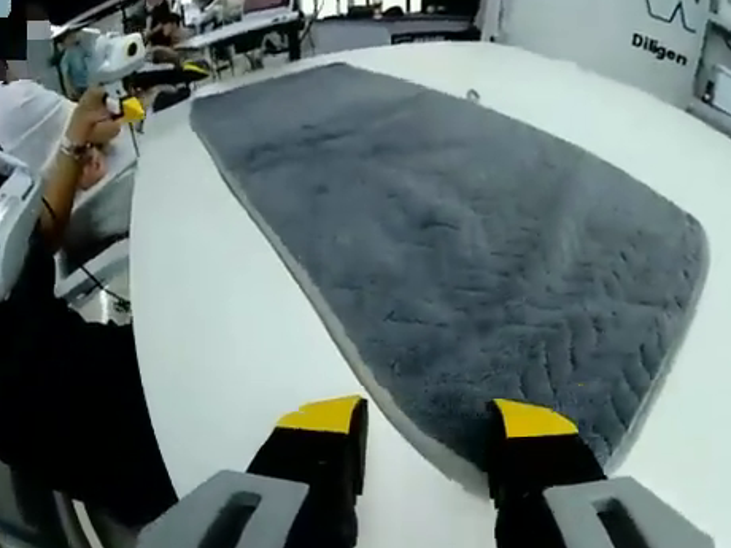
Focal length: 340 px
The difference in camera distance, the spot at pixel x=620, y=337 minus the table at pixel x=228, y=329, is -4.3 centimetres.
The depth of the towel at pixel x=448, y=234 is 21.3 centimetres.
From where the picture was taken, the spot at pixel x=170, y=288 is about 21.0 centimetres away.
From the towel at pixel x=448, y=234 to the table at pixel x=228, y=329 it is 15.0 centimetres.
